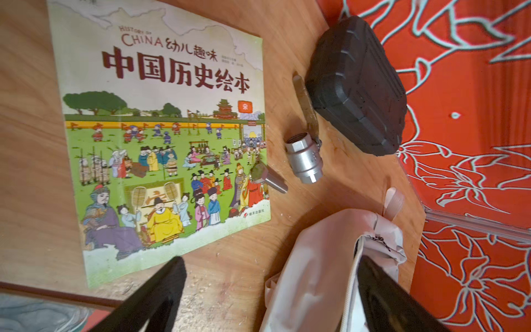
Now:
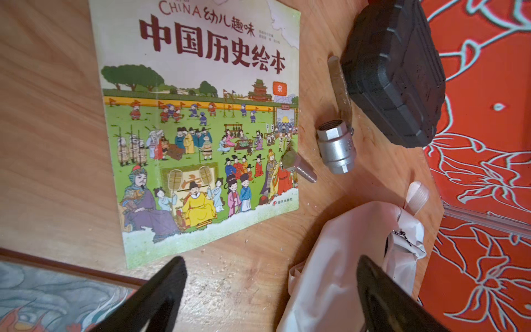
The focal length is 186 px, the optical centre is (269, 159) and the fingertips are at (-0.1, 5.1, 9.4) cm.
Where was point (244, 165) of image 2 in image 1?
[212, 180]
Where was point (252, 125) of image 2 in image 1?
[218, 141]
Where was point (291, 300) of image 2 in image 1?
[267, 312]
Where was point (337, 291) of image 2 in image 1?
[311, 300]
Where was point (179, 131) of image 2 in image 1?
[143, 150]
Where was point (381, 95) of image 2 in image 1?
[342, 109]
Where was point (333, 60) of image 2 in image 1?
[297, 79]
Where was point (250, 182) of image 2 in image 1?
[219, 195]
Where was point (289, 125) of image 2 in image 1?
[257, 140]
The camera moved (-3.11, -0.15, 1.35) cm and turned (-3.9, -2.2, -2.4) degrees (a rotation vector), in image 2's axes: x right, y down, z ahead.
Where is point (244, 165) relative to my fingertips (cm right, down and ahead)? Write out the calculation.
In image 1: (212, 180)
Lens distortion: small
Corrected for the turn = (212, 180) rotated by (3.9, 2.2, 2.4) degrees = (219, 165)
Disparity in x = 219 − 244 = -25 px
Pixels from centre = 219 − 269 = -50 px
Depth = (focal length × move right − pixels from centre × move ahead) / disparity = (186 × (-3.11) − (-50) × 1.35) / (-25) = (-578.46 − (-67.5)) / (-25) = -510.96 / (-25) = 20.4 cm
Right of the camera = (x − centre x) × depth / focal length = (244 − 269) × 20.4 / 186 = -2.7 cm
Down from the camera = (y − centre y) × depth / focal length = (165 − 159) × 20.4 / 186 = 0.7 cm
Offset = (right, down, depth) − fingertips = (-2.7, 0.7, 20.4) − (-0.1, 5.1, 9.4) = (-2.6, -4.4, 11.0) cm
Is that point where the fingertips would close? no
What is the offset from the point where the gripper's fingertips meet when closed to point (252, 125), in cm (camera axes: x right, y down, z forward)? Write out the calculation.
In image 1: (218, 141)
Lens distortion: small
Corrected for the turn = (218, 141) rotated by (3.9, 2.2, 2.4) degrees = (226, 126)
Disparity in x = 226 − 252 = -26 px
Pixels from centre = 226 − 269 = -43 px
Depth = (focal length × move right − pixels from centre × move ahead) / disparity = (186 × (-3.11) − (-43) × 1.35) / (-26) = (-578.46 − (-58.05)) / (-26) = -520.41 / (-26) = 20.0 cm
Right of the camera ≈ -1.9 cm
Down from the camera ≈ -3.4 cm
Offset = (right, down, depth) − fingertips = (-1.9, -3.4, 20.0) − (-0.1, 5.1, 9.4) = (-1.8, -8.5, 10.6) cm
Is that point where the fingertips would close? no
